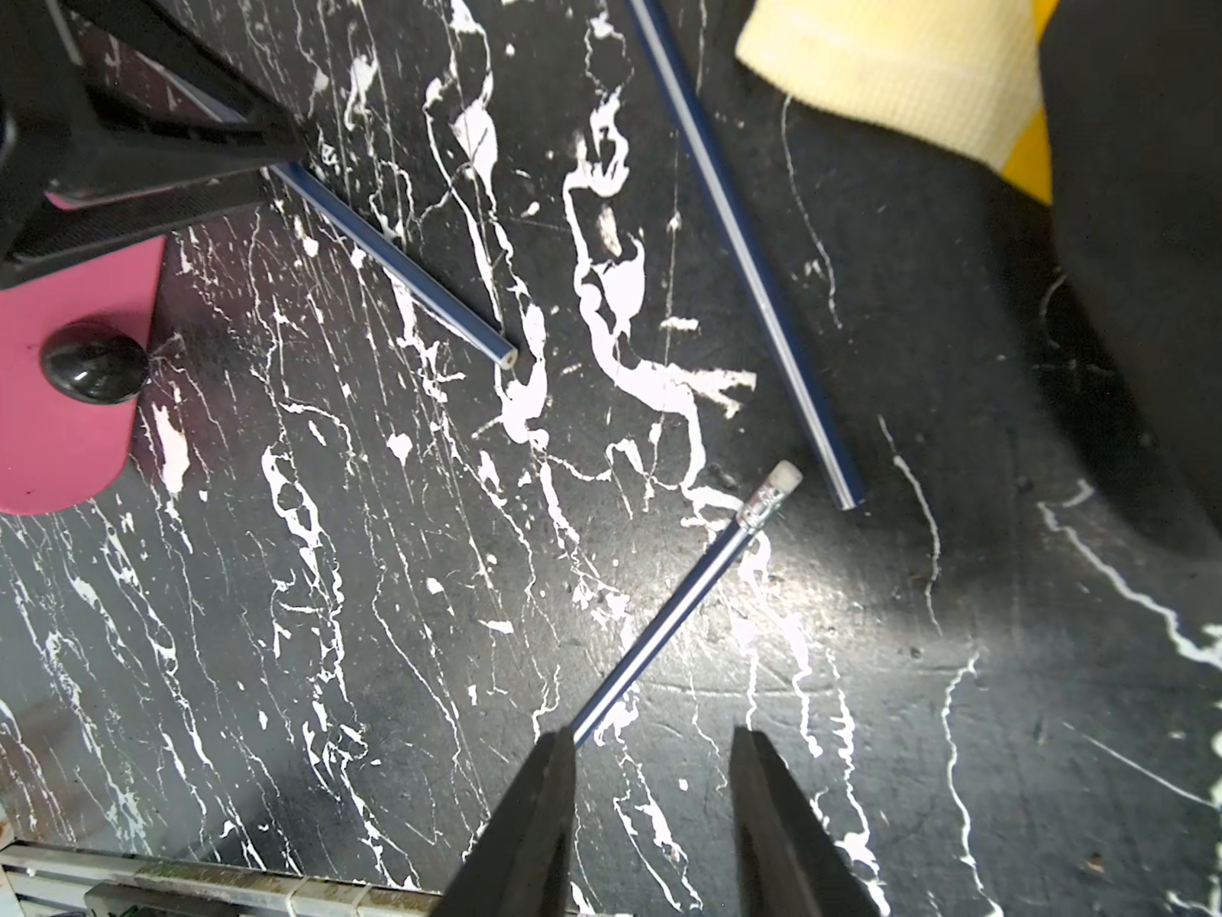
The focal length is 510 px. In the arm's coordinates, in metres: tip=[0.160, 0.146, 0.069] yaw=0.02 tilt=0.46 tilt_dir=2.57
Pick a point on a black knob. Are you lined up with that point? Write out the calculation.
Black knob: at (92, 361)
Spot straight below the gripper: (737, 608)
Offset right in the picture ≈ -0.249 m
Offset up in the picture ≈ 0.064 m
Picture right, in the arm's axes = (cos(yaw), sin(yaw)) = (cos(0.02), sin(0.02)) = (1.000, 0.020)
Picture up, in the arm's axes = (-sin(yaw), cos(yaw)) = (-0.020, 1.000)
Move = offset right * picture right + offset up * picture up = -0.249 * (1.000, 0.020) + 0.064 * (-0.020, 1.000) = (-0.250, 0.059) m
Goal = tip + move = (0.160, 0.146) + (-0.250, 0.059) = (-0.090, 0.205) m
Length of the move = sqrt((-0.250)^2 + 0.059^2) = 0.257 m
Lined up (within 0.02 m)? 0.257 >= 0.02, so no
